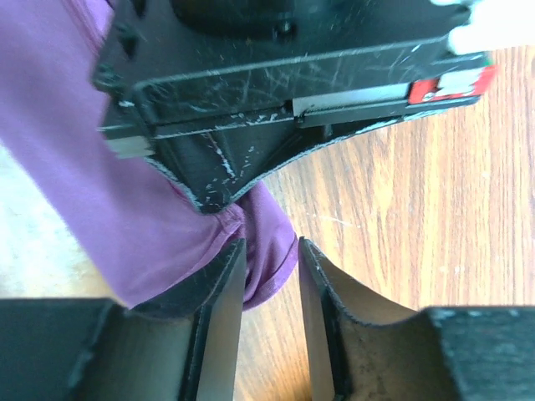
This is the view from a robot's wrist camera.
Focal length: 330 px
L/R offset to the cloth at (144, 236) = left by 3 in
distance from camera to the cloth at (144, 236) = 7 in
